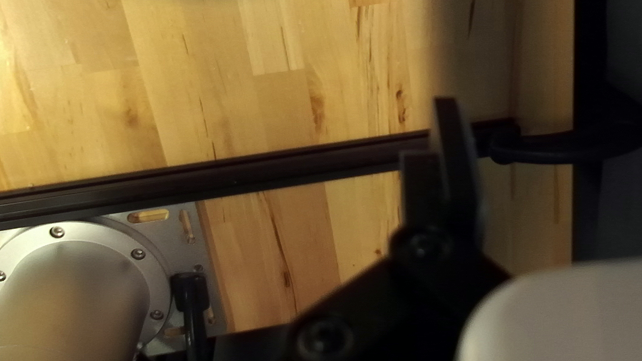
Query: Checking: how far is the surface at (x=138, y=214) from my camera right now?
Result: 46.8 centimeters
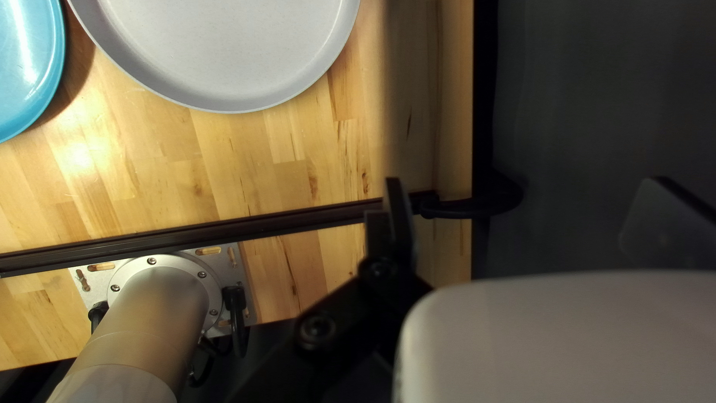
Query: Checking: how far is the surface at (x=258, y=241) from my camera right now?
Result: 45.7 centimeters
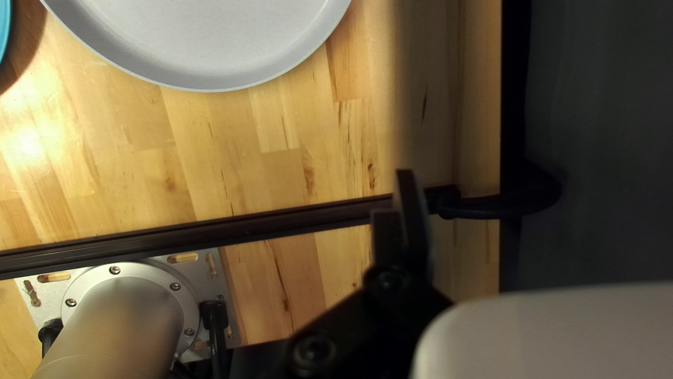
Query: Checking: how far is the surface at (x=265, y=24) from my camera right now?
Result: 38.6 centimeters
